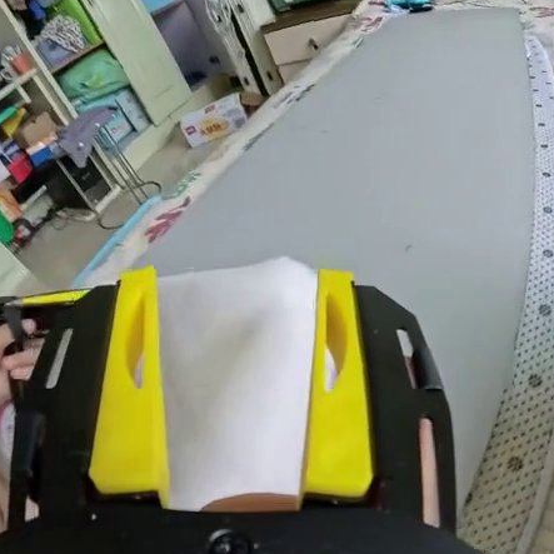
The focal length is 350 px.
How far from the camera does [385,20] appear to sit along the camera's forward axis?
1.222 meters

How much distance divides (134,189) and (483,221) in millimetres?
2259

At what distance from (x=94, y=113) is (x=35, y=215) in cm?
122.5

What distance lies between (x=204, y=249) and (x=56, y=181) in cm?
230.3

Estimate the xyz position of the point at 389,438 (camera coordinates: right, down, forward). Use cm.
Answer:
(2.4, 3.4, 6.9)

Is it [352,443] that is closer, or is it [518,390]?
[352,443]

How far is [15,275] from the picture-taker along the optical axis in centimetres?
190.3

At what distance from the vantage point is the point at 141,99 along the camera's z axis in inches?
91.84

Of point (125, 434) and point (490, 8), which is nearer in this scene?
point (125, 434)

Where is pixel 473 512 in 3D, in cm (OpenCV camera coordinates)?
(15.4, 17.5, 21.1)

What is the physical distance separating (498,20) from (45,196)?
2.991 m

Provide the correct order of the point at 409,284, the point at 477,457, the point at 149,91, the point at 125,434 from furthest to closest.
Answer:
the point at 149,91, the point at 409,284, the point at 477,457, the point at 125,434

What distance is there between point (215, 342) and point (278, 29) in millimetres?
2086

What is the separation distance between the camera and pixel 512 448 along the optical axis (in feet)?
0.752

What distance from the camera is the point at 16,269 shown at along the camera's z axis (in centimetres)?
190.2

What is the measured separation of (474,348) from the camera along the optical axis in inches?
11.58

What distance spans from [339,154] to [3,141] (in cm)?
253.4

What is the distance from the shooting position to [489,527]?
19.8cm

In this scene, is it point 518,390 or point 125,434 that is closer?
point 125,434

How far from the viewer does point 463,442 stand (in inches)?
9.74

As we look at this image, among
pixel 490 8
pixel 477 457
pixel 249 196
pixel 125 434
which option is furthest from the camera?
pixel 490 8

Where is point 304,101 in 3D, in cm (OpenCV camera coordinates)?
(7.5, -42.7, 80.4)

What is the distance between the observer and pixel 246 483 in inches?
9.56
